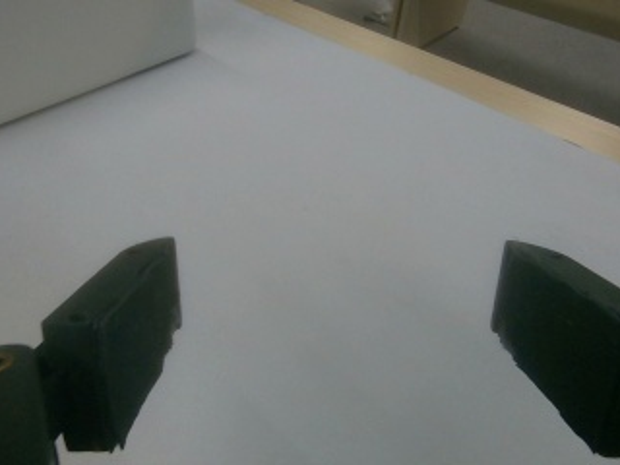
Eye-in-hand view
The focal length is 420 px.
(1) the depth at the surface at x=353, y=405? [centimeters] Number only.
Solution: 19.5
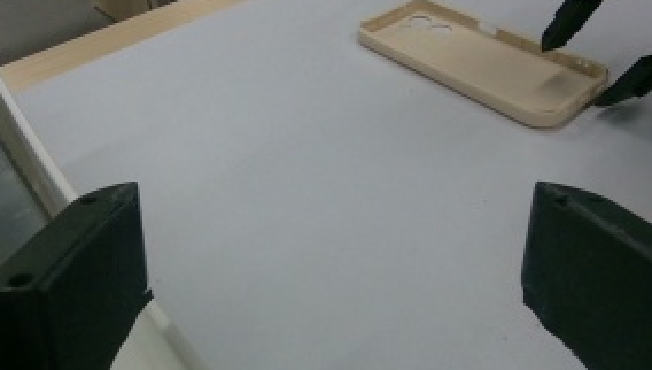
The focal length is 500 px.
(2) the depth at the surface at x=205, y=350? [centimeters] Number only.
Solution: 20.5
